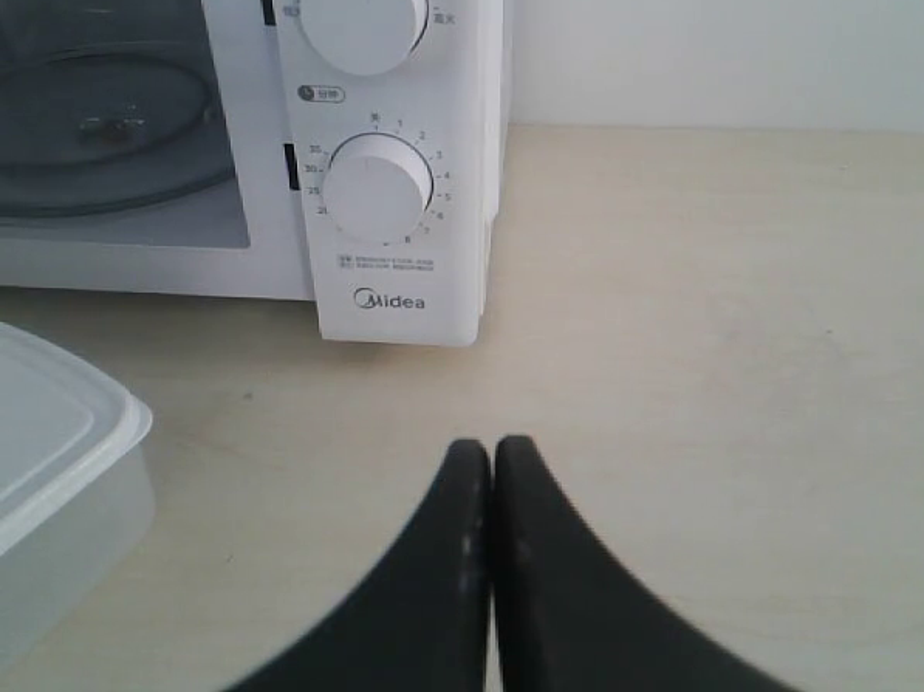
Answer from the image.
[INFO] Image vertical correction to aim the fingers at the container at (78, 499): down
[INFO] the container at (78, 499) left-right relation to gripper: left
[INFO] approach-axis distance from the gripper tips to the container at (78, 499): 13.3 cm
